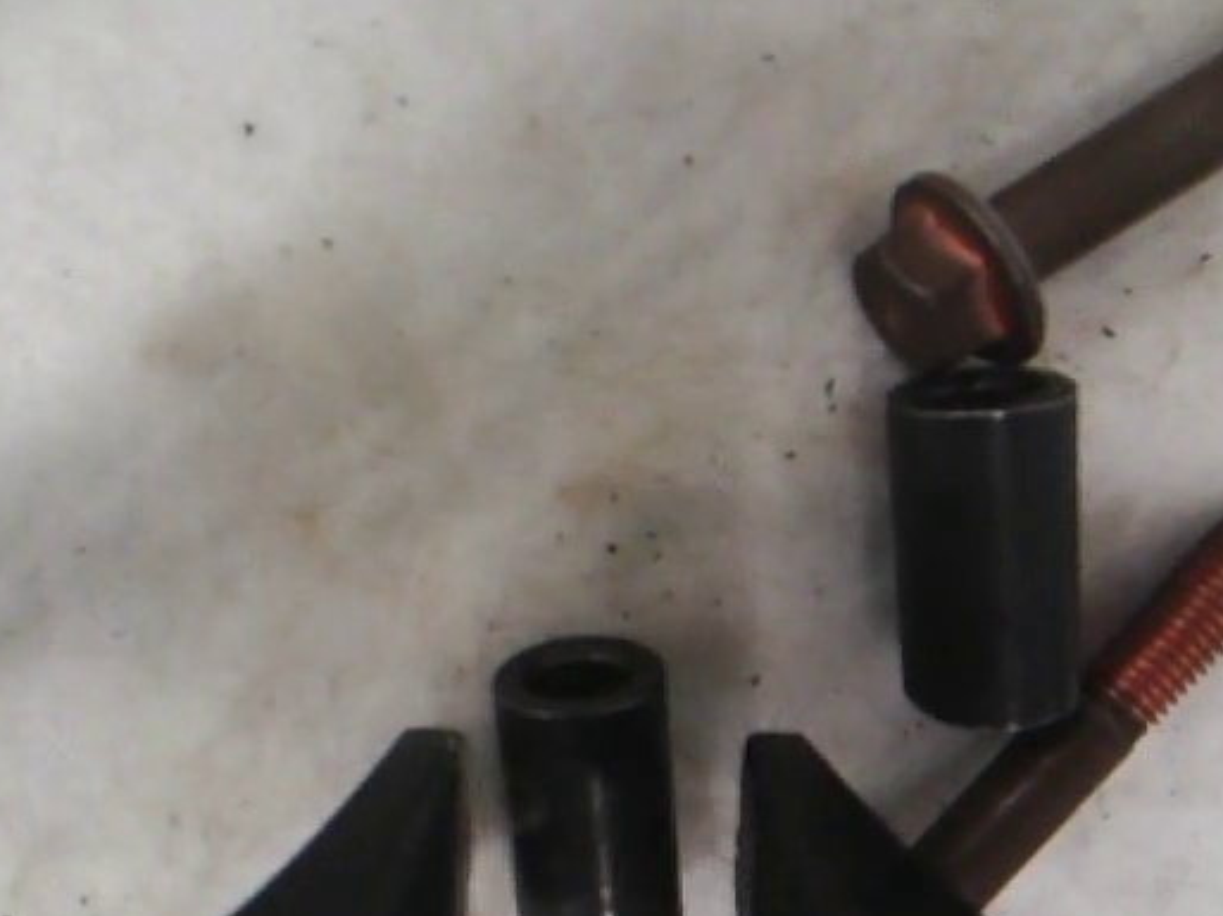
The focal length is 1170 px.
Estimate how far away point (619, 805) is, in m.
0.114
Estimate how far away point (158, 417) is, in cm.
11.3
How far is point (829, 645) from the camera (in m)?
0.129
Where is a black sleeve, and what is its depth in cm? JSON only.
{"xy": [586, 874], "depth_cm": 11.6}
